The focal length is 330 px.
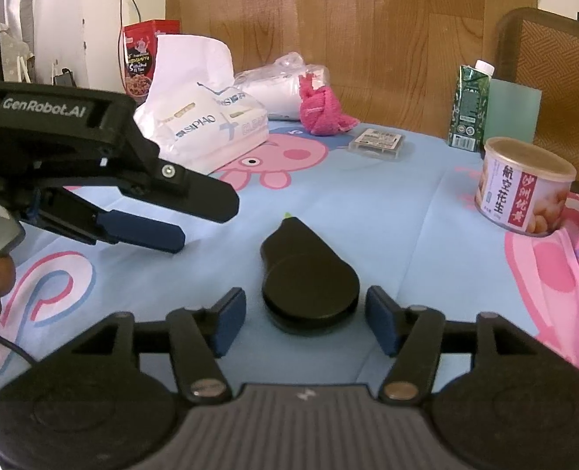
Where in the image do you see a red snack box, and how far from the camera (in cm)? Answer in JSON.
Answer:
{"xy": [142, 54], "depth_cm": 48.2}

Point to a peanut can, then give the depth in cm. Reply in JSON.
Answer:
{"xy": [525, 186], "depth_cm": 18.9}

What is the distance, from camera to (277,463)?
0.138 ft

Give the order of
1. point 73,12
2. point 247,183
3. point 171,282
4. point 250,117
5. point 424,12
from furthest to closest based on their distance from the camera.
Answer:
point 73,12
point 424,12
point 250,117
point 247,183
point 171,282

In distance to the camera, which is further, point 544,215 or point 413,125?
point 413,125

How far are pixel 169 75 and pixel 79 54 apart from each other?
628 millimetres

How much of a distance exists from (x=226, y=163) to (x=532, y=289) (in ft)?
0.945

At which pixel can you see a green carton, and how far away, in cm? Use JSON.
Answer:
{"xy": [472, 105], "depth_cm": 36.7}

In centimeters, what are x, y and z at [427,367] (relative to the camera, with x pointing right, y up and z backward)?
(3.0, -2.9, -6.3)

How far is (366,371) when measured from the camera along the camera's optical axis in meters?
0.130

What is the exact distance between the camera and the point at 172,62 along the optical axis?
251 mm

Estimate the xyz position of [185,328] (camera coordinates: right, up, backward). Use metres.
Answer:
(-0.028, -0.025, -0.083)

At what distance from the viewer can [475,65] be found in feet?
1.290

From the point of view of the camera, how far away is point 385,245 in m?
0.203

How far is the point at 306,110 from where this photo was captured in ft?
1.294

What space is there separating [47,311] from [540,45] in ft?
2.017

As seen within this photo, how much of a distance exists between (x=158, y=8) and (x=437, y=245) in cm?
80.6

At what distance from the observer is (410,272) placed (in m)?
0.180

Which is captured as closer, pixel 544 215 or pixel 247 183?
pixel 544 215

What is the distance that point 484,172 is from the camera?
0.744 feet

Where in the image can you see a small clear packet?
(378, 142)
